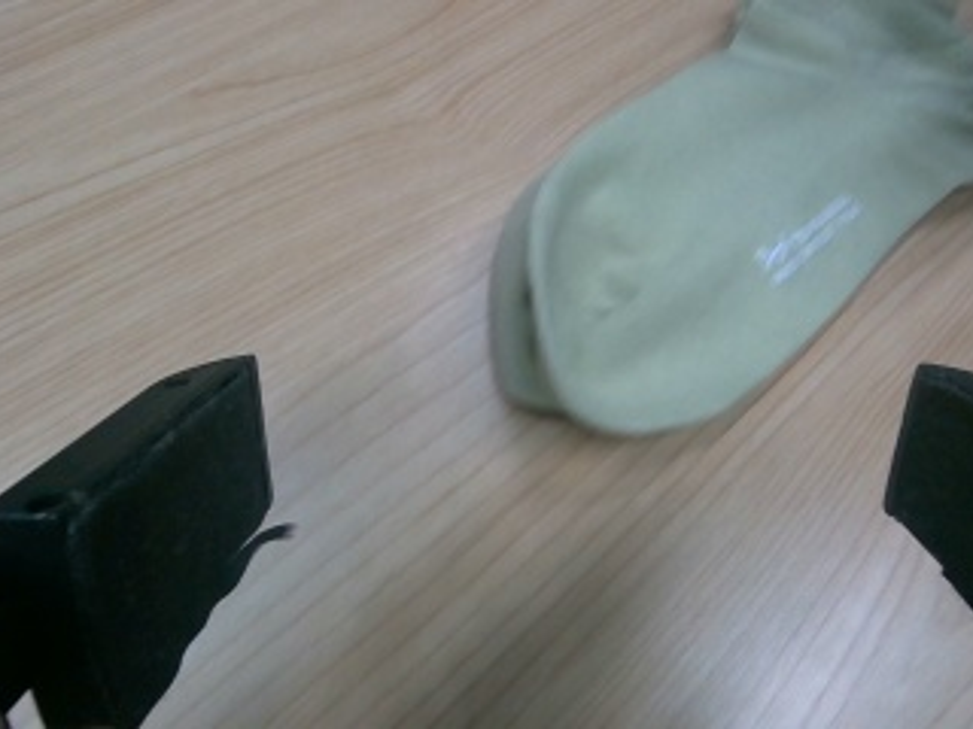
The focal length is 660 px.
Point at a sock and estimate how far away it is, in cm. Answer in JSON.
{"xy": [713, 220], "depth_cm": 17.6}
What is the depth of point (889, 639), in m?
0.136
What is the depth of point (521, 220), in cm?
16.8
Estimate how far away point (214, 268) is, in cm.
16.2
